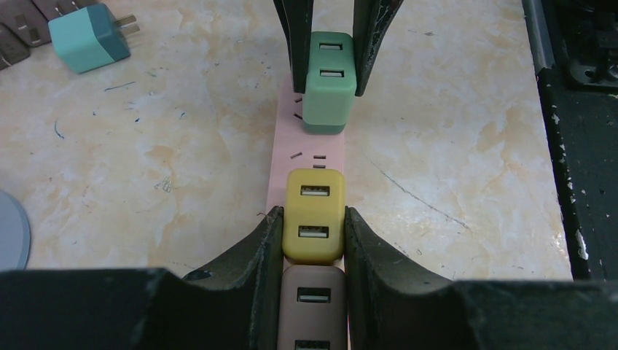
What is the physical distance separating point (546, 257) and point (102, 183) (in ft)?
0.970

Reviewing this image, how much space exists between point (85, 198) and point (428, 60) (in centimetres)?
27.6

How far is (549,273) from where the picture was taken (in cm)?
19.0

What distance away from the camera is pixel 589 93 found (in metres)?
0.241

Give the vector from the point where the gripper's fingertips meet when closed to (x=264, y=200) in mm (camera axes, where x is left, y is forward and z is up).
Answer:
(33, 61, 2)

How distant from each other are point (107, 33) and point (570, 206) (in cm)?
35.5

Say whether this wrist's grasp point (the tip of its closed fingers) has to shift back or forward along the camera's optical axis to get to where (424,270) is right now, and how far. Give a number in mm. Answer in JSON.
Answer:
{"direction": "back", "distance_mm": 70}

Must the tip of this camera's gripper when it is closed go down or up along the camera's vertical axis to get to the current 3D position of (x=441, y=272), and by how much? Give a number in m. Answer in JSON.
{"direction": "down", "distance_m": 0.040}

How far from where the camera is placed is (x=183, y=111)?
240 mm

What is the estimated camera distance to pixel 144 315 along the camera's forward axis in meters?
0.031

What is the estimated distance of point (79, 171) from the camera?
219 millimetres

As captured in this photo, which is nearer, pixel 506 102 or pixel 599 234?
pixel 599 234

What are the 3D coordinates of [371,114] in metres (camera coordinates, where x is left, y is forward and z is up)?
(-0.043, 0.237, 0.046)

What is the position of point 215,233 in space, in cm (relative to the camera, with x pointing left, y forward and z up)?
(6.3, 20.2, -3.8)

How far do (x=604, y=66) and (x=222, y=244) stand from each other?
31.4 centimetres

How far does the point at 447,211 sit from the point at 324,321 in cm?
12.9

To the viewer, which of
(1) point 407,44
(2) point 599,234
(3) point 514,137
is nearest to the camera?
(2) point 599,234

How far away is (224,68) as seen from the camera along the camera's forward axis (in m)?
0.256

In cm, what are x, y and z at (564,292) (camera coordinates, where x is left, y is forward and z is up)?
(-2.6, 3.3, -1.2)

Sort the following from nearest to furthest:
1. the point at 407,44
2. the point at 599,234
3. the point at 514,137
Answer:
1. the point at 599,234
2. the point at 514,137
3. the point at 407,44

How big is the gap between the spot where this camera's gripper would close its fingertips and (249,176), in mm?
83

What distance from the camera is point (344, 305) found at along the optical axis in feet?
0.381

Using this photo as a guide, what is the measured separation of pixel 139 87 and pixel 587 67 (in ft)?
1.155

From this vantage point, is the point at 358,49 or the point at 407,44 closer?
the point at 358,49

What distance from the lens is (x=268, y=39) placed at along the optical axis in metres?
0.268

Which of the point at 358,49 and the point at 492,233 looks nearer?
the point at 358,49

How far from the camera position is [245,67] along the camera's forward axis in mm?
257
